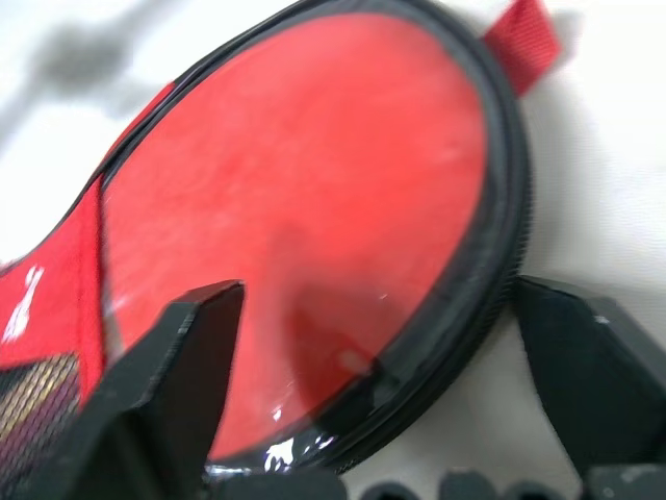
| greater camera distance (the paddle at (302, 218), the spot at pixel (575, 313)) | The paddle at (302, 218). |
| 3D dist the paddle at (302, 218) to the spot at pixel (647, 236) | 3 inches. |
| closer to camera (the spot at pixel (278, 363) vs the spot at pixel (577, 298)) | The spot at pixel (577, 298). |
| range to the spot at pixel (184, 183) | 6 inches. |
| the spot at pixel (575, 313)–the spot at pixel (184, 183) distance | 5 inches. |
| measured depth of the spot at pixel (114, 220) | 7 inches. |
